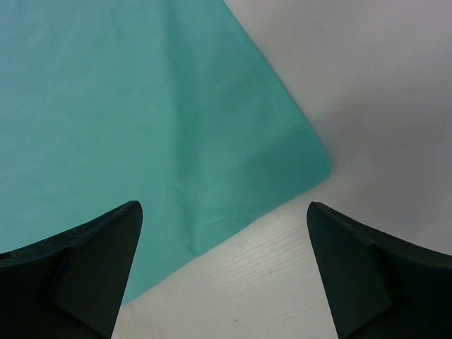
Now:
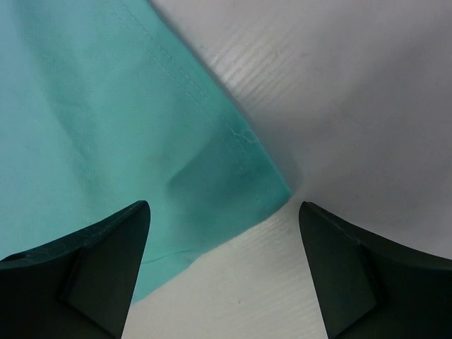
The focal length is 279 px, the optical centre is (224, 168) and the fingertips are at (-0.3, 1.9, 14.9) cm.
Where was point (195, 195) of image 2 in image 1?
[261, 171]
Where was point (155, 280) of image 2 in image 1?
[218, 236]
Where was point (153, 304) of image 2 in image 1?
[210, 260]
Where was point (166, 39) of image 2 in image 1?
[262, 67]
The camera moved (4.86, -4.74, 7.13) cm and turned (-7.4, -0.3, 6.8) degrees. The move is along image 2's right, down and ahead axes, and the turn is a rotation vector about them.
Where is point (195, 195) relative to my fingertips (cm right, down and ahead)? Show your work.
Match in image 1: (261, 171)
Lens distortion: small
Corrected for the turn = (261, 171) rotated by (7.4, 0.3, -6.8) degrees = (261, 130)
Parallax in x = 261 - 195 = 66 px
Pixels from centre = 261 - 224 = 37 px
Depth = (focal length * move right - pixels from centre * move ahead) / parallax = (279 * 4.86 - 37 * 7.13) / 66 = (1355.94 - 263.81) / 66 = 1092.13 / 66 = 16.5 cm
Right of the camera = (x - centre x) * depth / focal length = (195 - 224) * 16.5 / 279 = -1.7 cm
Down from the camera = (y - centre y) * depth / focal length = (195 - 168) * 16.5 / 279 = 1.6 cm
From the fingertips = (right, down, depth) - fingertips = (-1.7, 1.6, 16.5) - (-0.3, 1.9, 14.9) = (-1.4, -0.3, 1.6) cm
If I closed now, would that point be between the fingertips? maybe
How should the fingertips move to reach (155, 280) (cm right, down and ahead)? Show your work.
Match in image 1: (218, 236)
Lens distortion: small
Corrected for the turn = (218, 236) rotated by (7.4, 0.3, -6.8) degrees = (225, 199)
Parallax in y = 199 - 280 = -81 px
Pixels from centre = 199 - 168 = 31 px
Depth = (focal length * move down - pixels from centre * move ahead) / parallax = (279 * (-4.74) - 31 * 7.13) / (-81) = (-1322.46 - 221.03) / (-81) = -1543.49 / (-81) = 19.1 cm
Right of the camera = (x - centre x) * depth / focal length = (155 - 224) * 19.1 / 279 = -4.7 cm
Down from the camera = (y - centre y) * depth / focal length = (280 - 168) * 19.1 / 279 = 7.7 cm
From the fingertips = (right, down, depth) - fingertips = (-4.7, 7.7, 19.1) - (-0.3, 1.9, 14.9) = (-4.4, 5.8, 4.2) cm
If I closed now, would that point be between the fingertips? no
